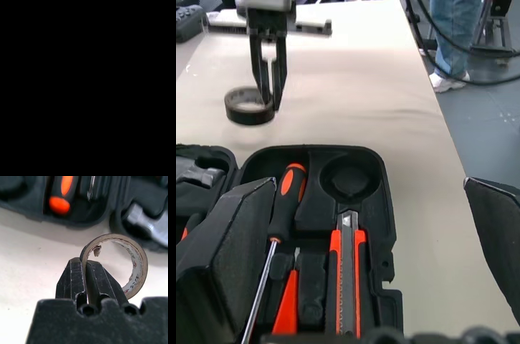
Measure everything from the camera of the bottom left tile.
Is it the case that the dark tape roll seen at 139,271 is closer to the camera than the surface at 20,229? yes
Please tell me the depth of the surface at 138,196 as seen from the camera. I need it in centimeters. 15.2 cm
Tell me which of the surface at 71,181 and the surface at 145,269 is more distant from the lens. the surface at 71,181
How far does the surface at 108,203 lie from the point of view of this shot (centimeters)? 13.7 cm
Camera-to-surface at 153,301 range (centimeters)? 6.5 cm
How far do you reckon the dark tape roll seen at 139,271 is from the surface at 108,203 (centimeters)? 7.3 cm
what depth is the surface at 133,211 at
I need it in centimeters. 15.3 cm
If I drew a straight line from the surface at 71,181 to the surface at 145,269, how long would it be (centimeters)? 10.6 cm
